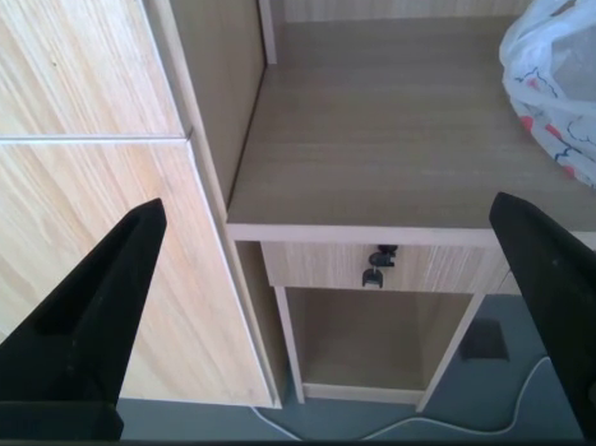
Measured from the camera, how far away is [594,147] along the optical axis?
1.441 feet

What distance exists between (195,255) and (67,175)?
0.170 metres

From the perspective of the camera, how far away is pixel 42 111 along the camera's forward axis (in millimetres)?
363

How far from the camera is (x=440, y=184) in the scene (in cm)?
47.3

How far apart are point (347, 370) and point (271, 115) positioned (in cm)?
61.4

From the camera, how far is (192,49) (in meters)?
0.346

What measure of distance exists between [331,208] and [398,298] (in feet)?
2.077

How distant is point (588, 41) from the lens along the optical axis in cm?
57.7

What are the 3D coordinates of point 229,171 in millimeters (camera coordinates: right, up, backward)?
(-79, 58, -474)

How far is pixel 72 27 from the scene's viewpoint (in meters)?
0.302

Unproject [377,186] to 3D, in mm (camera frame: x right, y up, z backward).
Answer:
(89, 41, -476)

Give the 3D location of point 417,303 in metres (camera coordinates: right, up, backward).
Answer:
(0.283, -0.193, -0.994)

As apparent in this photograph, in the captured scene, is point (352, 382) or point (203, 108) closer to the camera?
point (203, 108)

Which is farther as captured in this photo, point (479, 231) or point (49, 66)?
point (479, 231)

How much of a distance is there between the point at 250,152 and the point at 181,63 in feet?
0.657

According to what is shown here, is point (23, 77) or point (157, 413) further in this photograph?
point (157, 413)

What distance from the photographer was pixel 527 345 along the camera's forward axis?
1.071 m

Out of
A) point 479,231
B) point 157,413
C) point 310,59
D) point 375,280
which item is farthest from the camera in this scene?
point 157,413

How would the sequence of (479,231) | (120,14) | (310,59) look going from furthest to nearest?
(310,59)
(479,231)
(120,14)

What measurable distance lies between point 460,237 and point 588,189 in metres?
0.152

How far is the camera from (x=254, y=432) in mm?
976

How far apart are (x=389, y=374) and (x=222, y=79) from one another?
2.428ft

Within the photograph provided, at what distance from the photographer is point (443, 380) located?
3.386ft
